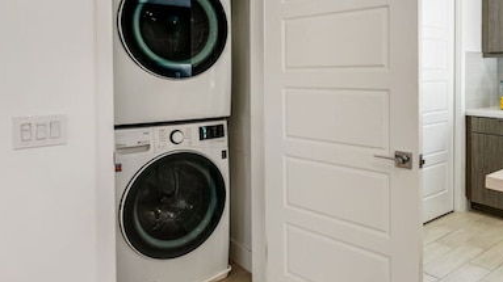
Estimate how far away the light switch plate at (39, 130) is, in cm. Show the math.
Edge pixels: (12, 133), (67, 130)
Real span: about 21.2 cm
Span in pixels = sqrt((67 - 12)^2 + (133 - 130)^2) = 55 px
Focal length: about 420 px
Distance from the camera = focal length * real span / span in pixels = 420 * 21.2 / 55 = 161.9 cm
